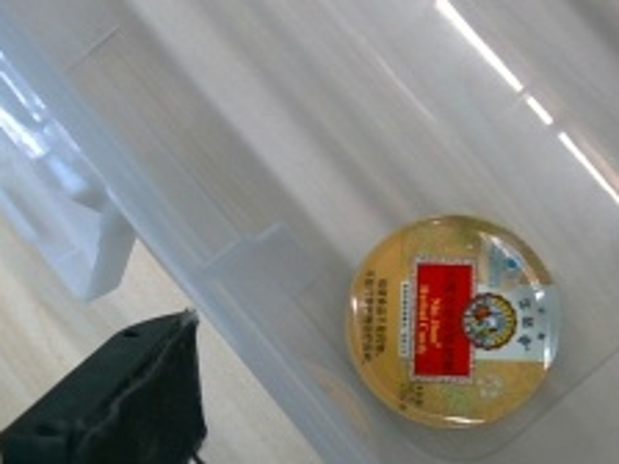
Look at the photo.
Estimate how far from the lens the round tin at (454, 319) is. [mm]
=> 195
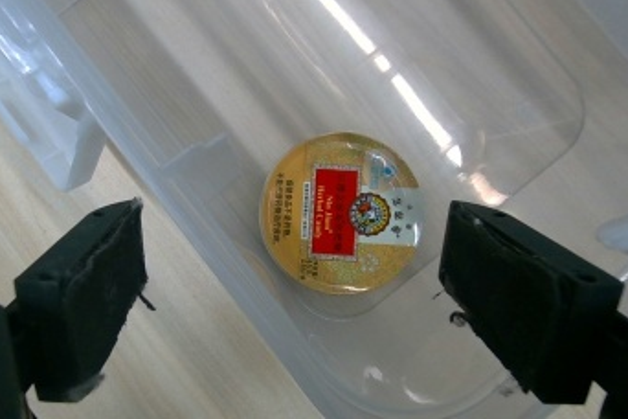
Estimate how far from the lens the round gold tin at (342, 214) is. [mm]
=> 171
